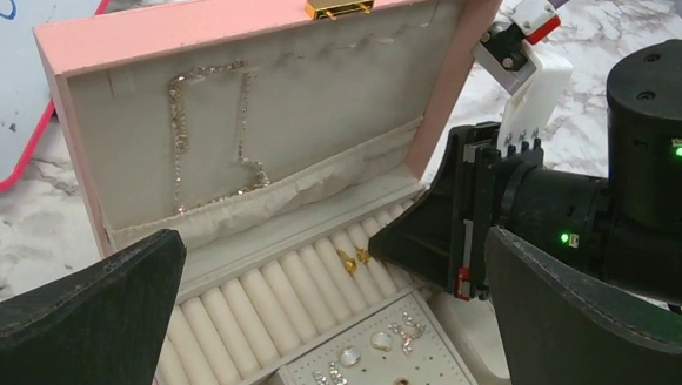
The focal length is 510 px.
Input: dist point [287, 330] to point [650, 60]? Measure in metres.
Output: 0.245 m
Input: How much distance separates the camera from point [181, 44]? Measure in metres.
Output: 0.182 m
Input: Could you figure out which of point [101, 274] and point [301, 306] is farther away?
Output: point [301, 306]
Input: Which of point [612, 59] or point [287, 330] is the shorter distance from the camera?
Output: point [287, 330]
